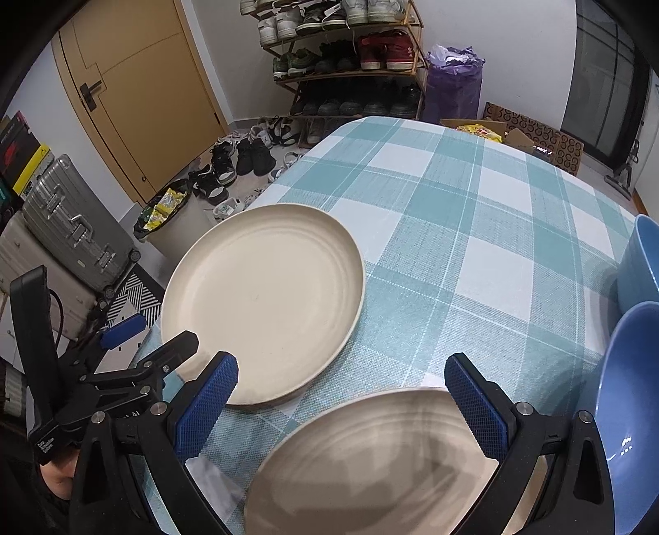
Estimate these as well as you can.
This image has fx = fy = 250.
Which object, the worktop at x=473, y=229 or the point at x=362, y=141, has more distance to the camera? The point at x=362, y=141
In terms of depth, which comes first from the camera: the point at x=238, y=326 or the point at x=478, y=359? The point at x=478, y=359
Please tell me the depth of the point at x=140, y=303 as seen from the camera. 842 millimeters
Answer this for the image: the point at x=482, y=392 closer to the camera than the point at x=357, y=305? Yes
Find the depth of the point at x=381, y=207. 268 millimeters
